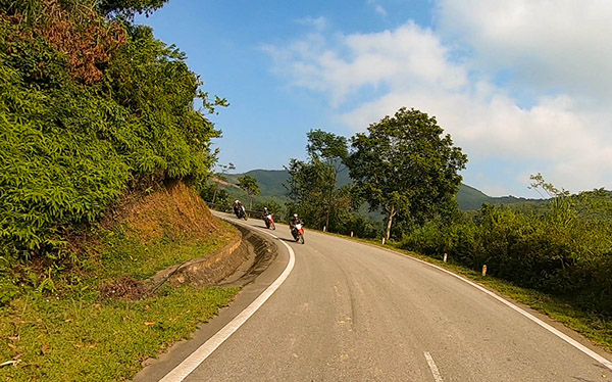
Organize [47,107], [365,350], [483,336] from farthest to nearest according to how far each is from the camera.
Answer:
[47,107], [483,336], [365,350]

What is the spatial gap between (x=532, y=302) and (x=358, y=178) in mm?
22695

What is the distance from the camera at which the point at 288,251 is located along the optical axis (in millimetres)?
14344

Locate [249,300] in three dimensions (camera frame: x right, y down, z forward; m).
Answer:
(-1.01, 1.96, 6.62)

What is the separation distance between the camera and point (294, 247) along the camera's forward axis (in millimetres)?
15867

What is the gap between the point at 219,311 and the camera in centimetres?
588

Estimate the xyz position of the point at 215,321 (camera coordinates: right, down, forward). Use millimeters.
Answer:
(-1305, 1881, 5367)

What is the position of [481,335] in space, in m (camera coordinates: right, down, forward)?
(2.69, 2.21, 5.68)

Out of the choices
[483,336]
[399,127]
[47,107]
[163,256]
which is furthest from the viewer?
[399,127]

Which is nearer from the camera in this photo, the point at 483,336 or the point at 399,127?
the point at 483,336

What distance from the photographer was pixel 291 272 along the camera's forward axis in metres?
9.86

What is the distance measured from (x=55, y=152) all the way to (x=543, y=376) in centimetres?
768

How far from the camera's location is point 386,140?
98.6ft

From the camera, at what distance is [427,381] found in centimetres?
394

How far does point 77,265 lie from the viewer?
20.6 ft

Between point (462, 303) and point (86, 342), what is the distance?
22.4 ft

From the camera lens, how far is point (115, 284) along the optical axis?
6.09m

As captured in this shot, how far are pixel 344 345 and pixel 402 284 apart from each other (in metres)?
4.81

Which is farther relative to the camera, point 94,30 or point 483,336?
point 94,30

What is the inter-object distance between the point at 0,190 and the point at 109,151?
280 centimetres

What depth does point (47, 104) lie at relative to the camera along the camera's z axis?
22.6 ft

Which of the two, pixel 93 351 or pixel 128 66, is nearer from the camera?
pixel 93 351

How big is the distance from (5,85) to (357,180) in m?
26.7
